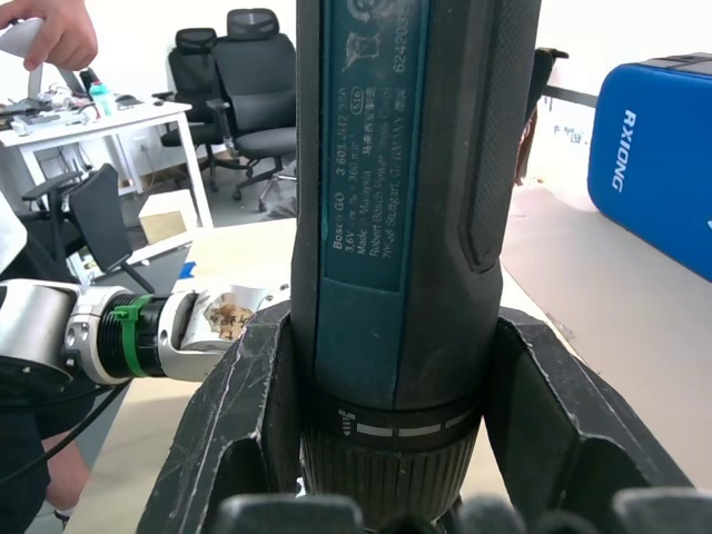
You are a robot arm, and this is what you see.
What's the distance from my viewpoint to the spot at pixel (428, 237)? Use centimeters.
6.1 cm.
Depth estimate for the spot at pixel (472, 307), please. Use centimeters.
6.8 cm.
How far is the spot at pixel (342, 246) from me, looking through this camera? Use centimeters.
6.4 cm.
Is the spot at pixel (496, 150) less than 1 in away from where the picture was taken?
No.
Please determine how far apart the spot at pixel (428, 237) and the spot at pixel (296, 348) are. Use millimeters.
32 mm.
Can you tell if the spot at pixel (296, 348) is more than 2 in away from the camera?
Yes.
